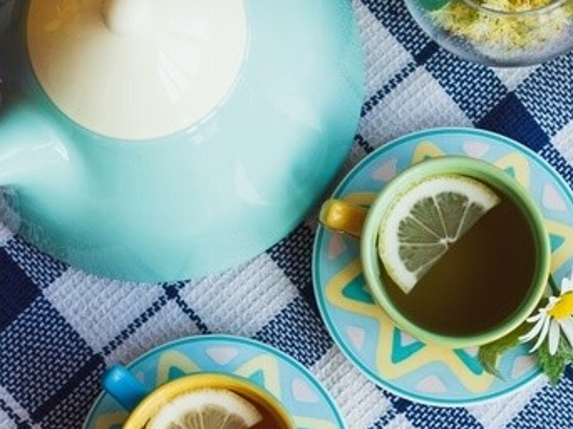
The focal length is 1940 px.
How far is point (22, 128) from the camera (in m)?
0.809
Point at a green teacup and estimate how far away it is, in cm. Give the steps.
Pixel: (469, 262)
Edge pixels: (329, 200), (542, 295)
Apparent span = √((542 - 329)² + (295 - 200)²) = 233 px
Real span ≈ 10.8 cm
Distance = focal length · real span / apparent span = 1940 · 10.8 / 233 = 89.9 cm
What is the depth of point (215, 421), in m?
0.908
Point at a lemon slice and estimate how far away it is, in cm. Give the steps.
Pixel: (429, 223)
Edge pixels: (384, 267), (474, 180)
Apparent span = √((474 - 384)² + (267 - 180)²) = 125 px
Real span ≈ 5.8 cm
Distance = focal length · real span / apparent span = 1940 · 5.8 / 125 = 90.0 cm
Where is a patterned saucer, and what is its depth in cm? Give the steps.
Pixel: (381, 332)
Edge pixels: (377, 382), (511, 141)
Apparent span = √((511 - 377)² + (382 - 141)²) = 276 px
Real span ≈ 13.1 cm
Distance = focal length · real span / apparent span = 1940 · 13.1 / 276 = 92.1 cm
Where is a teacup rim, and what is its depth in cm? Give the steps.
Pixel: (476, 173)
Edge pixels: (402, 170), (515, 329)
Apparent span = √((515 - 402)² + (329 - 170)²) = 195 px
Real span ≈ 8.9 cm
Distance = focal length · real span / apparent span = 1940 · 8.9 / 195 = 88.5 cm
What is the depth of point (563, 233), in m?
0.916
